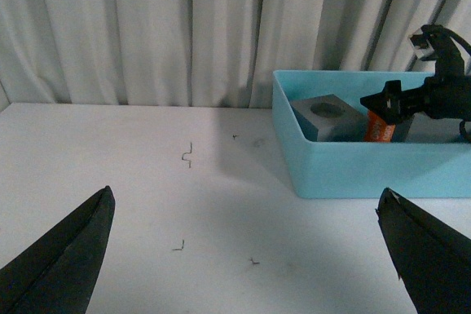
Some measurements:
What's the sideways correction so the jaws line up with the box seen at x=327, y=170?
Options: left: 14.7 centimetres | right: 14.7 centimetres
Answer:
right: 14.7 centimetres
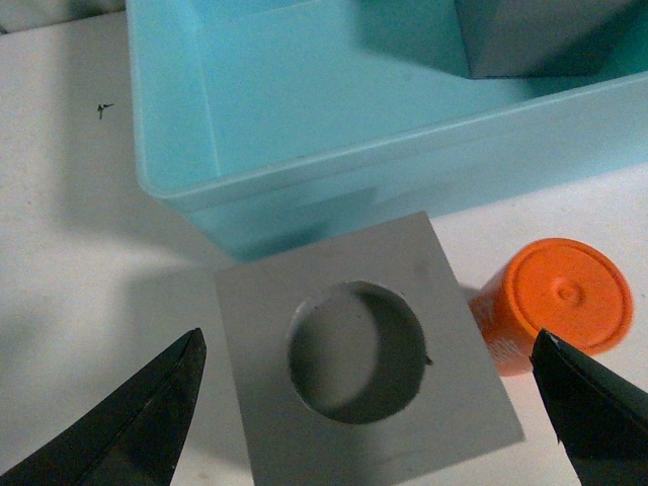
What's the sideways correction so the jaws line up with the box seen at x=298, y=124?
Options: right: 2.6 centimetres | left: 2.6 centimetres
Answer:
left: 2.6 centimetres
